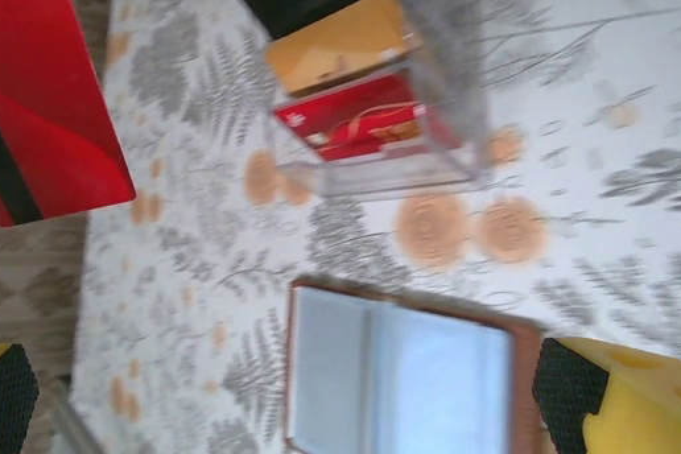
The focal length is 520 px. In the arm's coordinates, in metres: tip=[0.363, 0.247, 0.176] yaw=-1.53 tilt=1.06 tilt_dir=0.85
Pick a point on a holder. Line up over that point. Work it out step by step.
Holder: pixel (453, 87)
Where the gripper would land: (628, 313)
Offset right in the picture ≈ -0.049 m
Offset up in the picture ≈ 0.099 m
Picture right, in the arm's axes = (cos(yaw), sin(yaw)) = (cos(-1.53), sin(-1.53)) = (0.041, -0.999)
Picture up, in the arm's axes = (-sin(yaw), cos(yaw)) = (0.999, 0.041)
Move = offset right · picture right + offset up · picture up = -0.049 · (0.041, -0.999) + 0.099 · (0.999, 0.041) = (0.097, 0.053) m
Goal = tip + move = (0.363, 0.247) + (0.097, 0.053) = (0.460, 0.300) m
Length of the move = √(0.097² + 0.053²) = 0.111 m
Lined up to begin with (within 0.02 m)? 0.111 ≥ 0.02, so no
